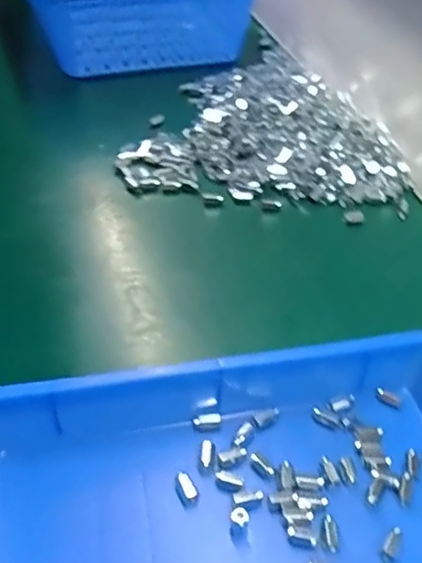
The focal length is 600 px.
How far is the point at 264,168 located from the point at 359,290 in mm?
192

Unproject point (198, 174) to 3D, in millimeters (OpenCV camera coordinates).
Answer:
(-13, -130, 747)

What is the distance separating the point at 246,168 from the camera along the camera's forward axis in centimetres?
74.9

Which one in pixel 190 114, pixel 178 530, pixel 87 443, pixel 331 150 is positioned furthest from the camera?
pixel 190 114

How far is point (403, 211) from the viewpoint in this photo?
2.310ft

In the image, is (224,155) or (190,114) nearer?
(224,155)

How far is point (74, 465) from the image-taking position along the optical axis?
17.88 inches

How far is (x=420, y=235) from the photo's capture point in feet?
2.283

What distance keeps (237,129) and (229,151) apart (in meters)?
0.044

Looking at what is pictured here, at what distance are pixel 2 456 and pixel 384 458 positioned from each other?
0.292 metres

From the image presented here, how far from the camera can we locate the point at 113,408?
1.495ft

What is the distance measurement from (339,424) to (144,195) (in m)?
0.377

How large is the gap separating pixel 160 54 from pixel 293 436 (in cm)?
69.1

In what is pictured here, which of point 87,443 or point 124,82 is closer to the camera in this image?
point 87,443

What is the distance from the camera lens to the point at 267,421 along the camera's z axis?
47.6 centimetres

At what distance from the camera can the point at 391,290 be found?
0.688 metres

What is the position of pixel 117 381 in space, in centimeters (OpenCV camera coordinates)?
(-6.8, 7.4, 44.2)

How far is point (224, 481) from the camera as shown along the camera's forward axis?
1.439 ft

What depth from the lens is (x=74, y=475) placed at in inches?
17.67

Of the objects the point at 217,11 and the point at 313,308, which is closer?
the point at 313,308

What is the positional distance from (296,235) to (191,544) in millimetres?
387

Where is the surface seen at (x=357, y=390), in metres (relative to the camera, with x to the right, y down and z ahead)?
(0.126, 0.093, 0.498)

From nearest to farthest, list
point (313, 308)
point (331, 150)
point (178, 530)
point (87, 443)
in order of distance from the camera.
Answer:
point (178, 530) < point (87, 443) < point (313, 308) < point (331, 150)
